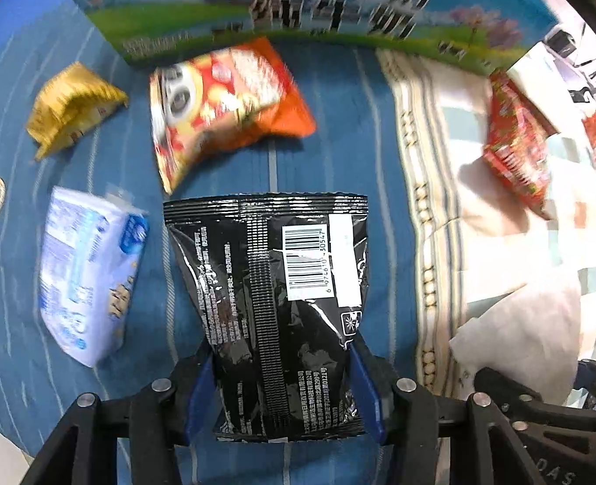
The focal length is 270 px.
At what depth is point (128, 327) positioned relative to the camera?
0.459ft

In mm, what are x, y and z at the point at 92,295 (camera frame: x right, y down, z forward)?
(-121, 29, 123)

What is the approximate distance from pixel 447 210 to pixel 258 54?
0.155 metres

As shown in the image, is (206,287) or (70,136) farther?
(70,136)

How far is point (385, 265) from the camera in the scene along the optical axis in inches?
5.74

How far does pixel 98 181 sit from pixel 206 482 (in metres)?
0.232

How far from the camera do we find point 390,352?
14.2 centimetres

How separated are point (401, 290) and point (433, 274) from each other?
0.023 m

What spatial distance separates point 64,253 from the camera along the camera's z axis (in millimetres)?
120

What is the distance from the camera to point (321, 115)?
15.0cm

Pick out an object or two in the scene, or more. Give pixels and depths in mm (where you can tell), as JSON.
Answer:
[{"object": "green-blue carton", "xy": [324, 12]}, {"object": "gold packet", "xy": [70, 109]}, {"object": "black snack bag", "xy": [276, 297], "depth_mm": 92}, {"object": "white pouch", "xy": [517, 337]}, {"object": "orange panda snack bag", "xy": [223, 104], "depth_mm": 133}, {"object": "blue-white tissue pack", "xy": [88, 271], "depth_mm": 122}]

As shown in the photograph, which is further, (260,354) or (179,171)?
(179,171)

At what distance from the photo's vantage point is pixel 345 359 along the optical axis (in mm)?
97

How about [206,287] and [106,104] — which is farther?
[106,104]

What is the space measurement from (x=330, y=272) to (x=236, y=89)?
11.7 cm

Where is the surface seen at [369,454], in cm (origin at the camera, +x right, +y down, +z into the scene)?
(5.2, 14.2, 13.6)

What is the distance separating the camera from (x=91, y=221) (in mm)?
123

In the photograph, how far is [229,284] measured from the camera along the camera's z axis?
0.091 m
